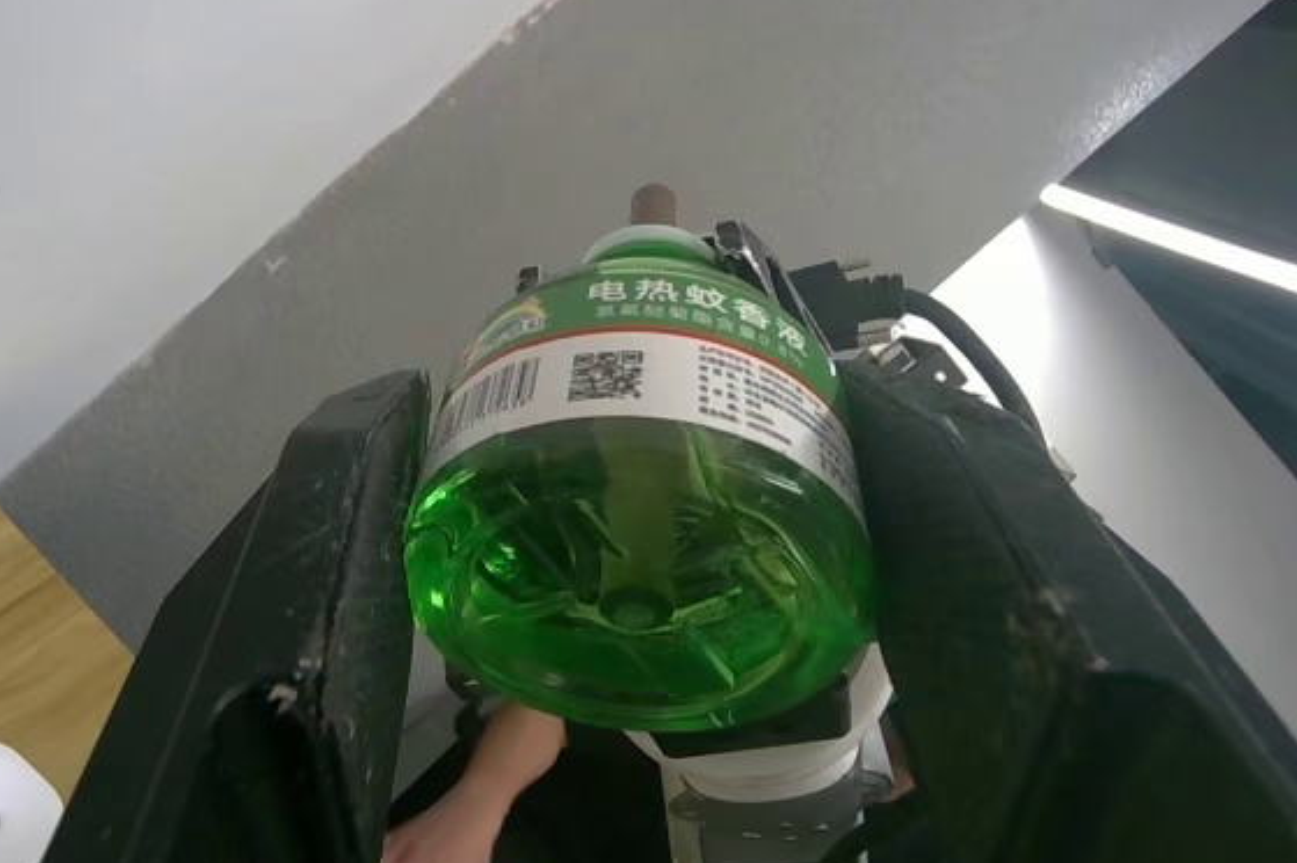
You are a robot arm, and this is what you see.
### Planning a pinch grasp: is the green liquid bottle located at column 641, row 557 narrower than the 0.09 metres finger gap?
yes

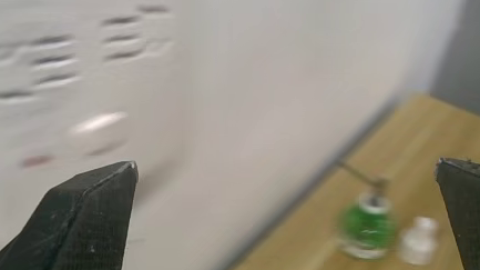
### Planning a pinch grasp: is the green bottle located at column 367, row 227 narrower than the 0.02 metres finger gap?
no

